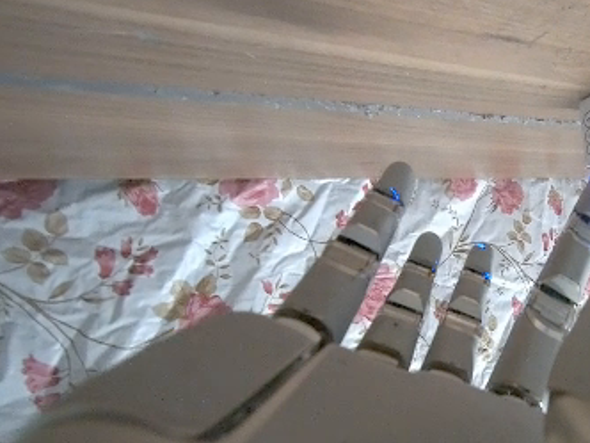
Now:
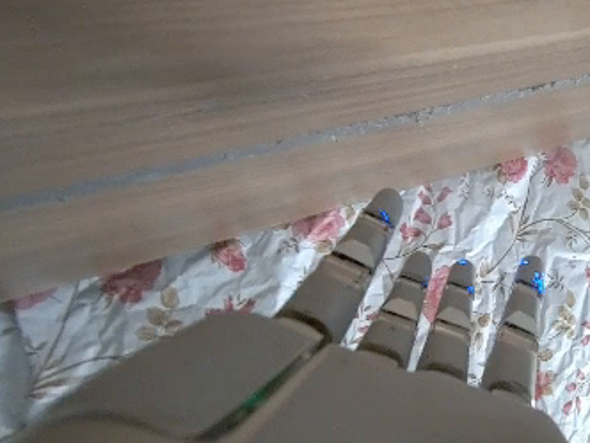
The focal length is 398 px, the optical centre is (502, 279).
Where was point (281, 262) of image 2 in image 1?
[198, 217]
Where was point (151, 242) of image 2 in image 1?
[50, 159]
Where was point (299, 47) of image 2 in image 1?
[251, 9]
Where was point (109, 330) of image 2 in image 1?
out of view
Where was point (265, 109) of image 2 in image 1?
[207, 57]
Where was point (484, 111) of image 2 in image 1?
[435, 123]
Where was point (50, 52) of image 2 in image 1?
out of view
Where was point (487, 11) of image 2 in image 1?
[440, 34]
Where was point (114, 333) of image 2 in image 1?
out of view
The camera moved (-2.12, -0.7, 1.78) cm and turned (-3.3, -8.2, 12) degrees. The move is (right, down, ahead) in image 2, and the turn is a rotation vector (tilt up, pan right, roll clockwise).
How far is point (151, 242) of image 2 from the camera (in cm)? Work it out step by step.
Same point in image 1: (50, 159)
Lens distortion: small, but non-square pixels can throw off triangulation
Depth by eye ≈ 36.6 cm
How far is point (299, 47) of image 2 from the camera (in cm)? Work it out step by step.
Same point in image 1: (251, 9)
Lens distortion: small, but non-square pixels can throw off triangulation
Depth by eye ≈ 16.7 cm
